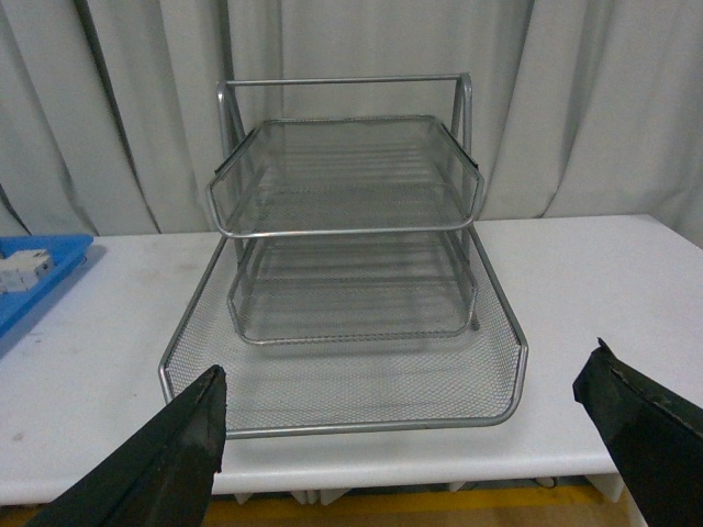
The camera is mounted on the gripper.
For pixel (623, 451) versus pixel (151, 195), the deeper object is pixel (151, 195).
The real-world distance between pixel (264, 103) and pixel (242, 255) is approximately 271 millimetres.
For pixel (670, 44) versus pixel (235, 205), closer to the camera is pixel (235, 205).
